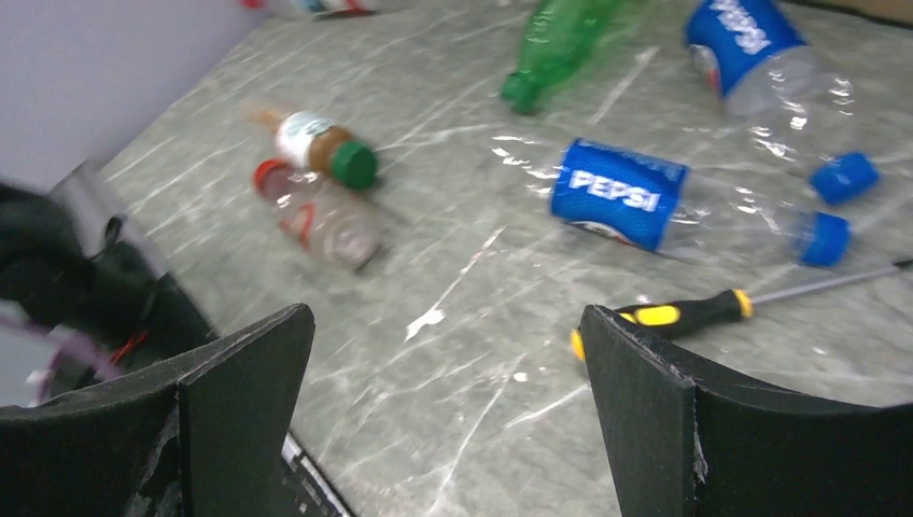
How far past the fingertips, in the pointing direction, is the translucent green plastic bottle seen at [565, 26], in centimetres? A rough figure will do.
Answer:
Estimated 31 cm.
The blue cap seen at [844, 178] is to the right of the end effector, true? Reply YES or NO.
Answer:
YES
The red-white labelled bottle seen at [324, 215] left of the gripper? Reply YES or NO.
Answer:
YES
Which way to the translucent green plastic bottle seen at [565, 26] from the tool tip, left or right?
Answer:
Right, judging by the image.
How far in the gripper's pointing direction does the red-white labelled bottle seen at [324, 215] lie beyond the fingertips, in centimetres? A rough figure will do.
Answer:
16 cm more.
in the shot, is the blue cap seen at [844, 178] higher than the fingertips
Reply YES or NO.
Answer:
YES.
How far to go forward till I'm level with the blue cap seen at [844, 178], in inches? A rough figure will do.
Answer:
It's 5 in.
